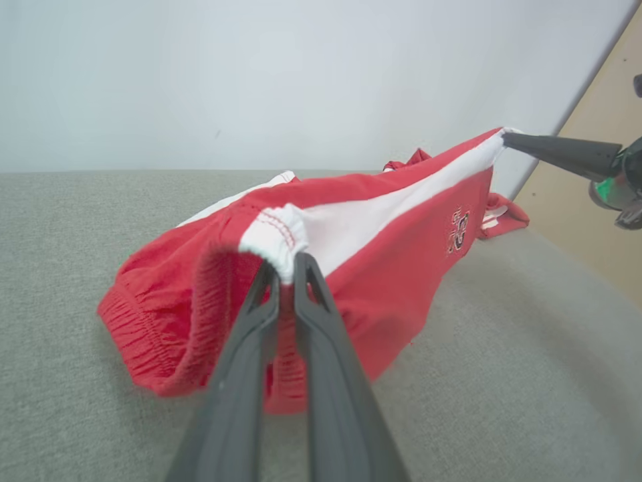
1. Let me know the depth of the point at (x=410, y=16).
Approx. 68.3 centimetres.
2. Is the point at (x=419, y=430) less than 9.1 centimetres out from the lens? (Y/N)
N.
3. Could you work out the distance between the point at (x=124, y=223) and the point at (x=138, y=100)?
Approx. 31.3 centimetres.
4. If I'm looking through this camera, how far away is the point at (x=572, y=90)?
Approx. 116.6 centimetres.
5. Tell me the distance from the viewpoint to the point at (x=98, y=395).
Approx. 15.3 centimetres.
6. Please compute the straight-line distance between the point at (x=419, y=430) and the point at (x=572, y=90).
Approx. 139.1 centimetres.
